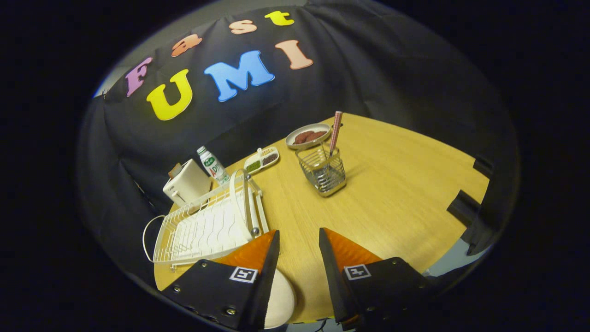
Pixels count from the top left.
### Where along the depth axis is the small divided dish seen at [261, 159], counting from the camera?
59.7 centimeters.

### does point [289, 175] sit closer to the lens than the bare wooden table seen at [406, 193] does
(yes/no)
no

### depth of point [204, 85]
It's 56.8 centimeters away.

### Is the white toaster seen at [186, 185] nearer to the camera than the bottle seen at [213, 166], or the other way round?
Pretty sure it's the white toaster.

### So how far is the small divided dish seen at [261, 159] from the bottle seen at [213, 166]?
My estimate is 19.7 centimeters.

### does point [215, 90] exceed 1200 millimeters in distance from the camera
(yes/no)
no

